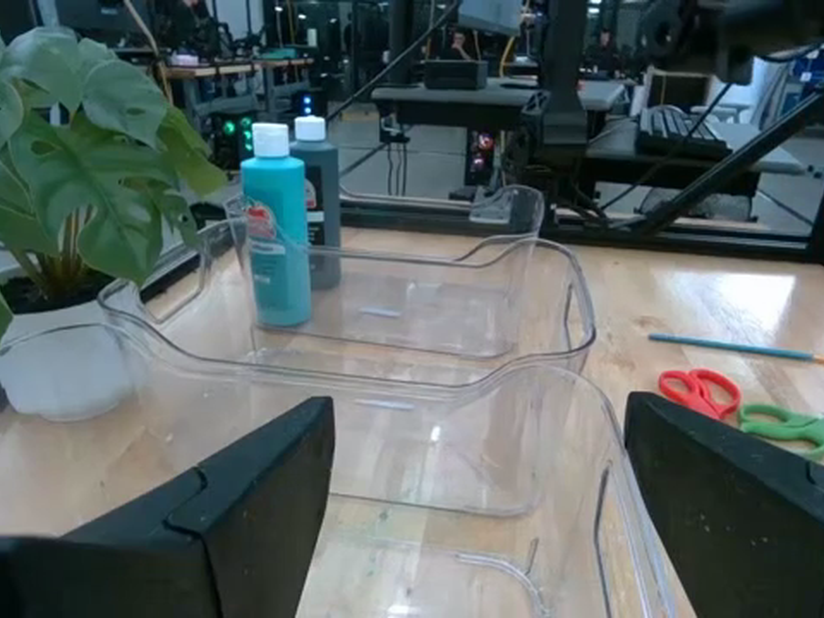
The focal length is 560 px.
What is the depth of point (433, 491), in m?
0.31
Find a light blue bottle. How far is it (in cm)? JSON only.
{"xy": [273, 172], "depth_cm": 42.2}
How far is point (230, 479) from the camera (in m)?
0.07
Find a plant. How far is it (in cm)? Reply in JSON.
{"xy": [55, 187], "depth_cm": 25.2}
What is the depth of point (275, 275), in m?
0.45
